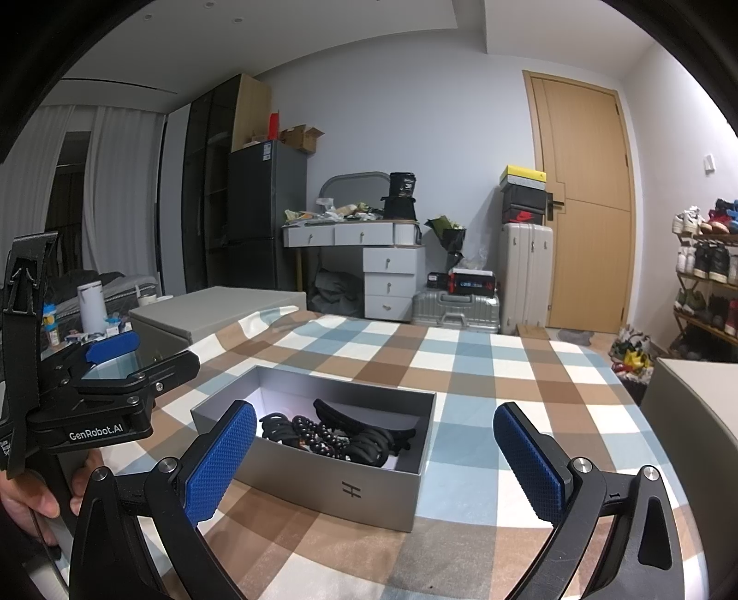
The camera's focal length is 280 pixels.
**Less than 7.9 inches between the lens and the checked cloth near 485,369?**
Nope

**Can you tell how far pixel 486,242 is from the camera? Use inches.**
About 76.5 inches

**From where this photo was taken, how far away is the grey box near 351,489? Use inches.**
About 6.1 inches

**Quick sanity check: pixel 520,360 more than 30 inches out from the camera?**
Nope

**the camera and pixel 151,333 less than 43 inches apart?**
Yep

